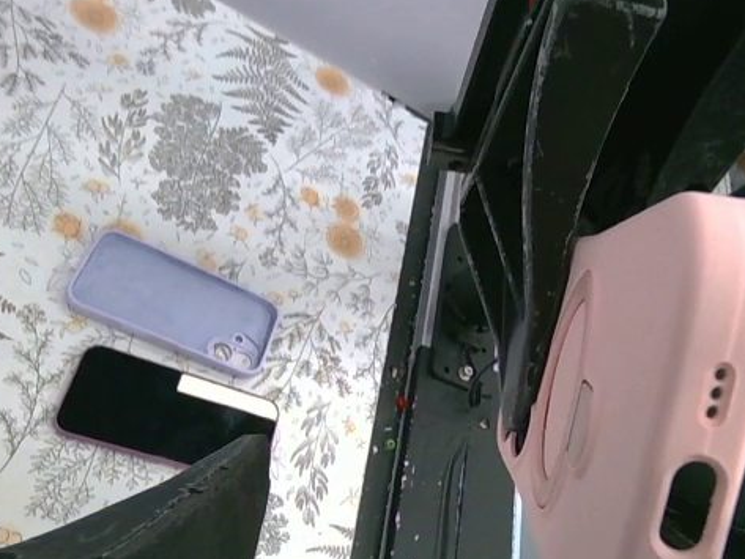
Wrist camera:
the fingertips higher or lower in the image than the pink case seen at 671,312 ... lower
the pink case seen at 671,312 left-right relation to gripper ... right
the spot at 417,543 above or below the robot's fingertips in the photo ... below
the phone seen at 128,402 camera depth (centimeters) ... 43.3
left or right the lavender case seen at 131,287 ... left
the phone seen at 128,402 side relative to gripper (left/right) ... left
